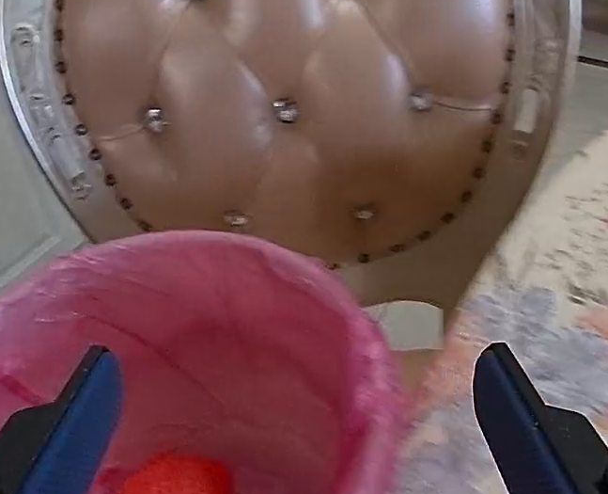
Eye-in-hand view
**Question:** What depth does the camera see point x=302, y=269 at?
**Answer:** 29.3 cm

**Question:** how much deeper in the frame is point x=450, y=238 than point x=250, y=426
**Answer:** 18.0 cm

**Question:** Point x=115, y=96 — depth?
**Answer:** 50.2 cm

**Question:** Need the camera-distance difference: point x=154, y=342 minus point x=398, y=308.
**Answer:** -28.4 cm

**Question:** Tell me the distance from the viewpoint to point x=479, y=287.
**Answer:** 33.3 cm

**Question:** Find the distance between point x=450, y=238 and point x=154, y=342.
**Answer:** 33.6 cm

